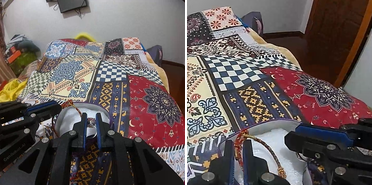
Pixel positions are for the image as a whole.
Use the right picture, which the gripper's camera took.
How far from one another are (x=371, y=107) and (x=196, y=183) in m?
1.230

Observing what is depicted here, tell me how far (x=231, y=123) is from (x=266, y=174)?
5.16 inches

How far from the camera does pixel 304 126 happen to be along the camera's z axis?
15.1cm

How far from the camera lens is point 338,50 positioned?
176.1 centimetres

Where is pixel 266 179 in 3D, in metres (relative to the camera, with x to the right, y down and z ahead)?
(-0.005, 0.043, 0.073)

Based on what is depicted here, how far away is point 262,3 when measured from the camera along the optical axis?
4.886ft

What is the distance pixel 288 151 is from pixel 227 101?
0.372 feet

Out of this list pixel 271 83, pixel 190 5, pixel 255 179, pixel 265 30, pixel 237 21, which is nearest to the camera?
pixel 255 179

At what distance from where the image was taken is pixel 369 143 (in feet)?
0.432

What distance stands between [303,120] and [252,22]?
49.94 inches

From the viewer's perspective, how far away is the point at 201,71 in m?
0.246

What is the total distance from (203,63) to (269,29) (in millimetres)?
1668

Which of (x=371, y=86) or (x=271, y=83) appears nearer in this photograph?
(x=271, y=83)

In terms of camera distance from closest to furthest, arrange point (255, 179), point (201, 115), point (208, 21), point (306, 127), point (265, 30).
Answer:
1. point (255, 179)
2. point (306, 127)
3. point (201, 115)
4. point (208, 21)
5. point (265, 30)

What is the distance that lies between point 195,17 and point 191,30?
7.5 centimetres

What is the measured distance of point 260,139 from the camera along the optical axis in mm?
159

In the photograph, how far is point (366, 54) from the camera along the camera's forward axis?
1015 millimetres

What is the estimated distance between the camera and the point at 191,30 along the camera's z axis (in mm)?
514

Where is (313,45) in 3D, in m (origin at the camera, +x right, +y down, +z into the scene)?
(0.462, -0.607, 2.065)

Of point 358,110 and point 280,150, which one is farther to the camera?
point 358,110

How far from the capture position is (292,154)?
16.2 centimetres

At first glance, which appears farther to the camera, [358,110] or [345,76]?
[345,76]

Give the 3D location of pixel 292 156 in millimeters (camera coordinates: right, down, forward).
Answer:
(16, 65, 161)
